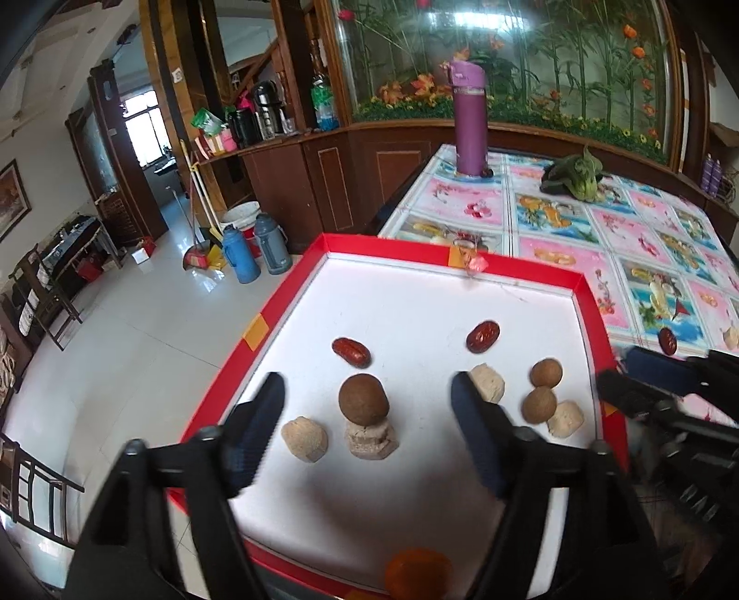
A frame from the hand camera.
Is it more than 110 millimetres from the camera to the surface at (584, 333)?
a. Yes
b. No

a

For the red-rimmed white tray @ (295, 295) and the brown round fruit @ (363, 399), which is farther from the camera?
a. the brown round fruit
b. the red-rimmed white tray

b

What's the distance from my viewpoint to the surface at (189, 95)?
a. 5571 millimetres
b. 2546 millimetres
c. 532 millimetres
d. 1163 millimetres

d

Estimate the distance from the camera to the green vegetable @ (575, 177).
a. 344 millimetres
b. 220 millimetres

a

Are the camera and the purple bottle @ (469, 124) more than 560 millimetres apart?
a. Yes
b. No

b

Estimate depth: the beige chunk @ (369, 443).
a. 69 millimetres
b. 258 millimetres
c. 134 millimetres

c

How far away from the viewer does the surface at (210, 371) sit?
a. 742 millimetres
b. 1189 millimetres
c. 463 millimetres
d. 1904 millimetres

b

